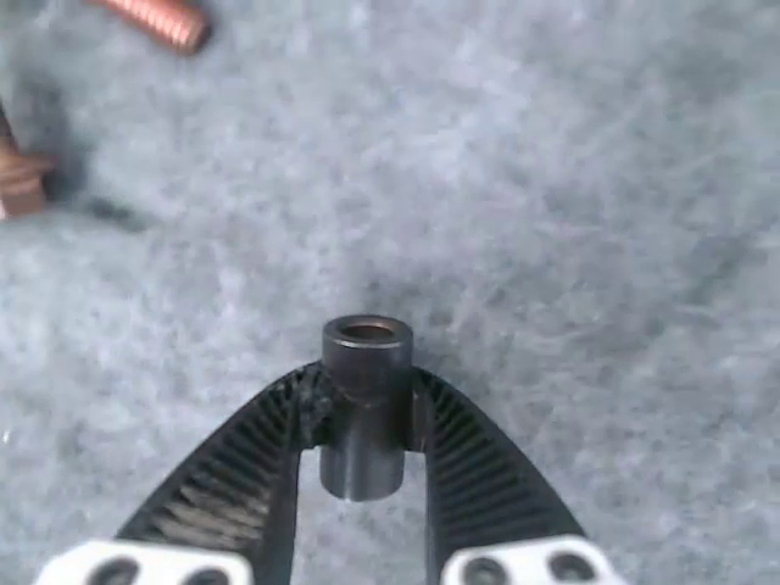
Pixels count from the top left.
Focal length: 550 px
1. What's the biggest dimension of the dark hollow sleeve?
Options: 18 mm | 38 mm
38 mm
2. Hey, how wide's the dark hollow sleeve?
16 mm
